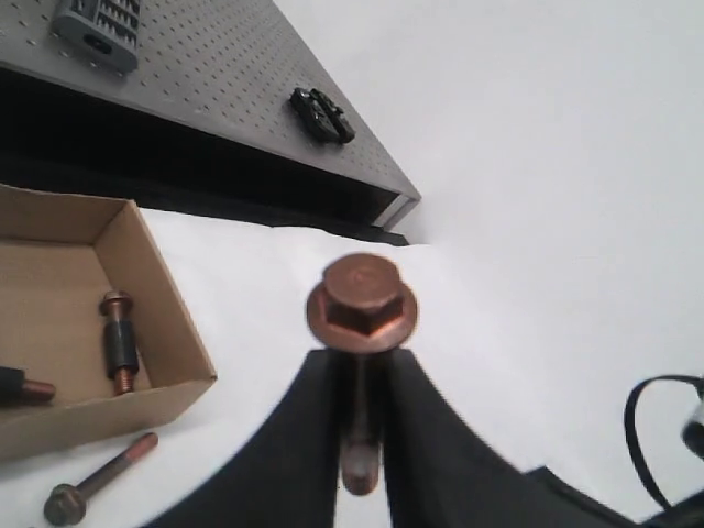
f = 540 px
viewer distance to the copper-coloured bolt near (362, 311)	9.2 cm.
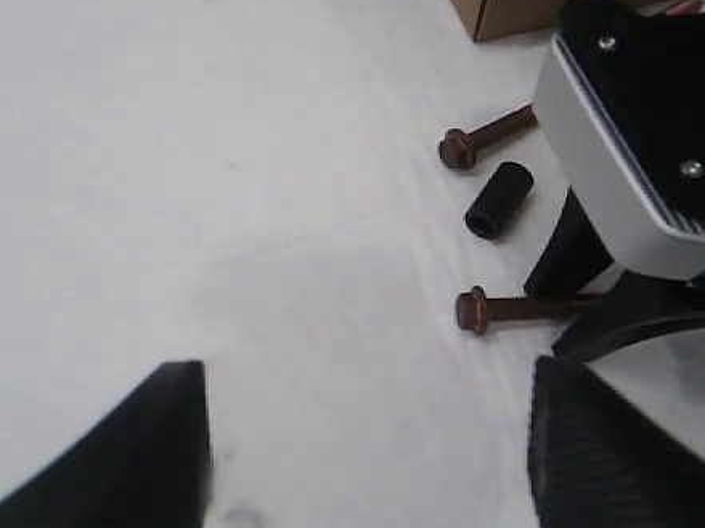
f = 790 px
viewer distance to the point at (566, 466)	9.8 cm.
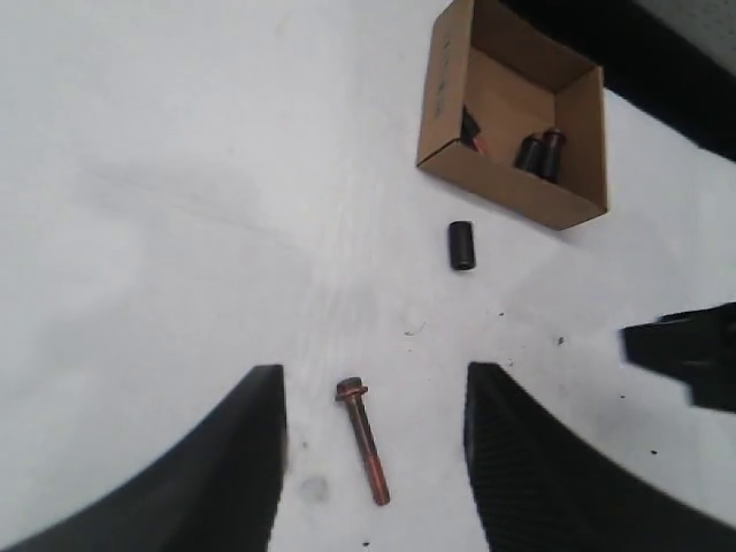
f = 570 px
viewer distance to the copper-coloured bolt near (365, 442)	32.7 cm.
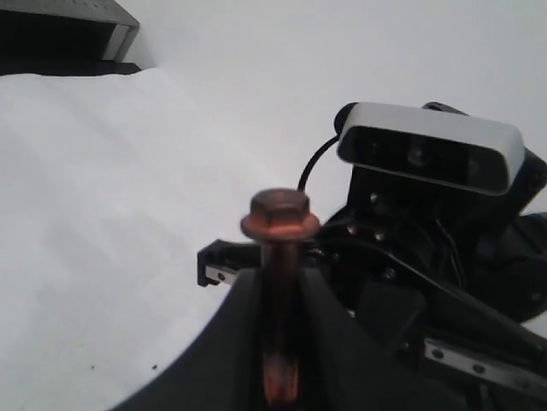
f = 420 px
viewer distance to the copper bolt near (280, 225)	10.8 cm.
